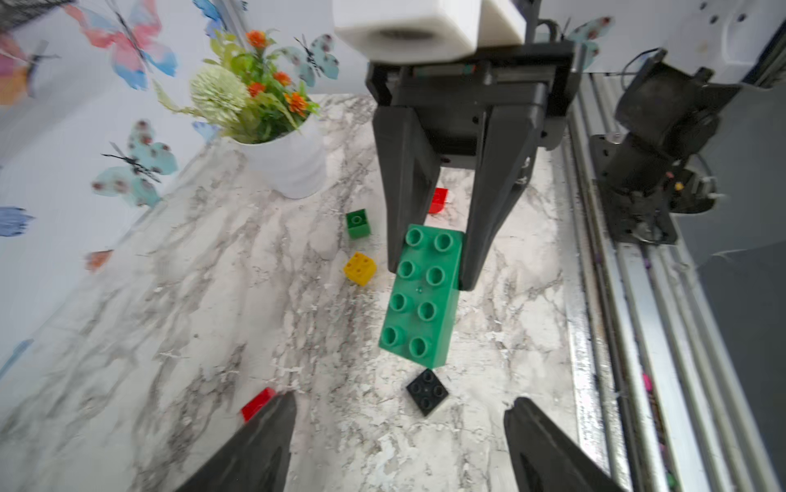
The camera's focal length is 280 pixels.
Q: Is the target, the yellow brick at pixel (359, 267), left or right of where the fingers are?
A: Left
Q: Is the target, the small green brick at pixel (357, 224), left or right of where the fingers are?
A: Left
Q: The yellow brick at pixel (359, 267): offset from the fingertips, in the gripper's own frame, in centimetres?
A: 4.7cm left / 9.1cm down / 24.6cm forward
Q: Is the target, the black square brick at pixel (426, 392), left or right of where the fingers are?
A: Right
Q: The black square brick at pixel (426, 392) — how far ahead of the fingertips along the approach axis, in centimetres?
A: Approx. 12.9cm
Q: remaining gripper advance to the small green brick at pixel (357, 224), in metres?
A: Approx. 0.308m
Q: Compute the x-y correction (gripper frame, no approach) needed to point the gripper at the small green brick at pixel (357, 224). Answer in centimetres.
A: 5.6cm left / 5.9cm down
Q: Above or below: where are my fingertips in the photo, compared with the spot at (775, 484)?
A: Above
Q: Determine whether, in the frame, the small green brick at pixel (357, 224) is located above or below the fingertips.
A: Above
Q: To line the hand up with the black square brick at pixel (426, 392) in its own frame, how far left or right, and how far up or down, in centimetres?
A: 3.1cm right / 16.1cm down
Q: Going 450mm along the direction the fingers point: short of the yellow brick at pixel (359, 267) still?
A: No
